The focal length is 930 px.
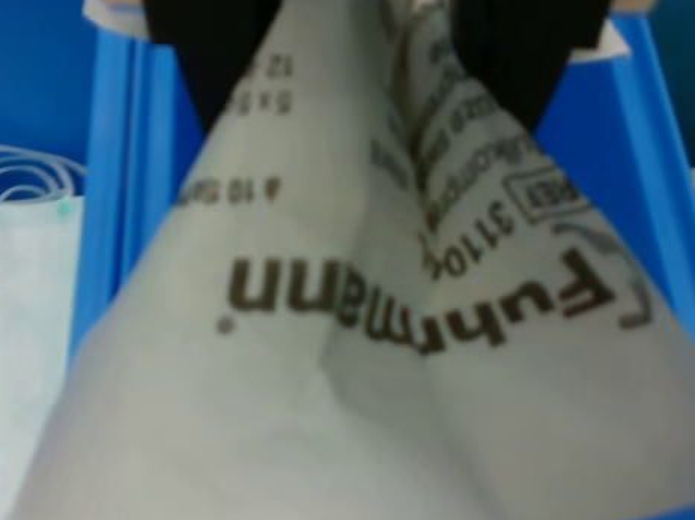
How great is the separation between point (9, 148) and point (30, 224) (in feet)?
0.101

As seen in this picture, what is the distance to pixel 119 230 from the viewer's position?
0.783 ft

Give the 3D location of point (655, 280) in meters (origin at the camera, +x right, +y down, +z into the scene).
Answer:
(0.082, 0.005, 0.251)

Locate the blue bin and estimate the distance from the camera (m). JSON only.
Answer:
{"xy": [676, 194], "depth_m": 0.252}

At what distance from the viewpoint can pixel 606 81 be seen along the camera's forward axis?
0.927ft

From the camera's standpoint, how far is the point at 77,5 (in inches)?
12.16

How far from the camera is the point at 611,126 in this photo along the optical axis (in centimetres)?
28.0

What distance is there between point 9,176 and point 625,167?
240 millimetres

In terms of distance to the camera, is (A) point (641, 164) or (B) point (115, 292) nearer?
(B) point (115, 292)

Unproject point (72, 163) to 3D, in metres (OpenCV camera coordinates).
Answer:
(-0.111, -0.039, 0.376)

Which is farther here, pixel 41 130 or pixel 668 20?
pixel 668 20

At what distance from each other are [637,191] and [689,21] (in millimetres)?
270

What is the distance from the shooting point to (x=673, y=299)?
0.240m

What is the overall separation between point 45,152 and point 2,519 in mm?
146

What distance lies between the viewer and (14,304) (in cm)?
34.6

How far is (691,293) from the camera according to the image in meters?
0.240

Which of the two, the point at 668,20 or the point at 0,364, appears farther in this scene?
the point at 668,20

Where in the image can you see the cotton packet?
(397,358)

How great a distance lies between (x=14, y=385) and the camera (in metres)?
0.328
